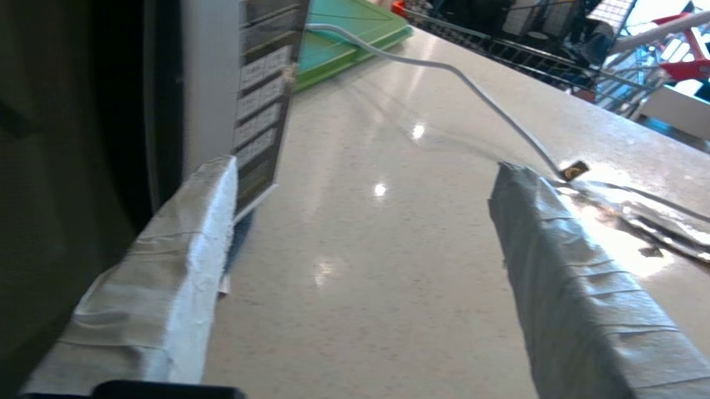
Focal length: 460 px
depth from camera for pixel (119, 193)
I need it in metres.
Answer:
Approximately 0.205 metres
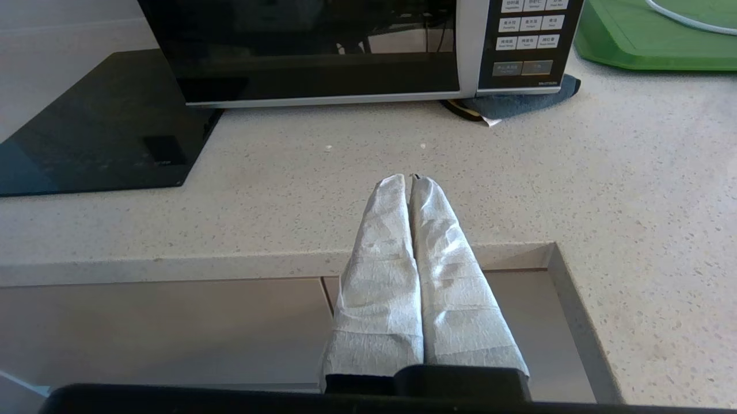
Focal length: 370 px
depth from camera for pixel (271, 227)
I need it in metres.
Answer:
Approximately 0.331 metres
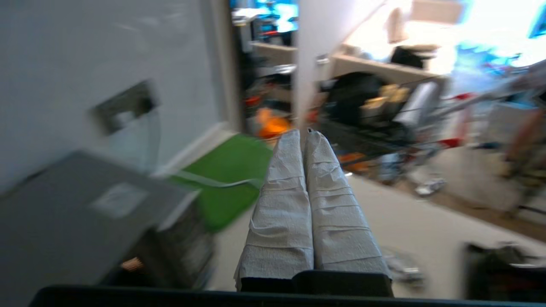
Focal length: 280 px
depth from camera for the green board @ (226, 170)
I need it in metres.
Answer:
Approximately 1.005 metres
